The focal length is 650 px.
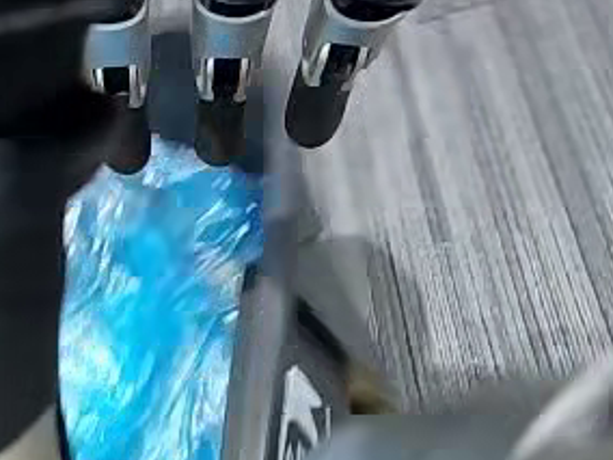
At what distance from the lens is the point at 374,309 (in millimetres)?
612

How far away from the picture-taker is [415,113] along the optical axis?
680mm

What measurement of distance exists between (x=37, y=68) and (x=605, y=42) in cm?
69.4

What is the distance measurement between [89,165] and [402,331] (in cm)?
55.8

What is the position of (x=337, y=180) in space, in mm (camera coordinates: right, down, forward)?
(30, -51, 674)

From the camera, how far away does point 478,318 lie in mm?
588

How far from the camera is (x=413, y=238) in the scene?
0.630 metres

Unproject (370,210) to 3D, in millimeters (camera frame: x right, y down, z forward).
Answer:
(59, -19, 653)

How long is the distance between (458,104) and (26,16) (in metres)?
0.657

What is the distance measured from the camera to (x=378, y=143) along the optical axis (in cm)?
67.9

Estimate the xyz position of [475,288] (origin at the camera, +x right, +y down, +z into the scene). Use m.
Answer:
(0.140, 0.049, 0.598)

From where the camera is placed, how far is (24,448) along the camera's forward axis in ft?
0.190

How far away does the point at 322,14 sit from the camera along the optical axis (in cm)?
13.2

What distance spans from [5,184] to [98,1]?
17 mm

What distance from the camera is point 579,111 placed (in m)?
0.638

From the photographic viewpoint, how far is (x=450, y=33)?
0.707 meters

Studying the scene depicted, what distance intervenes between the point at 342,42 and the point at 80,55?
9.0cm
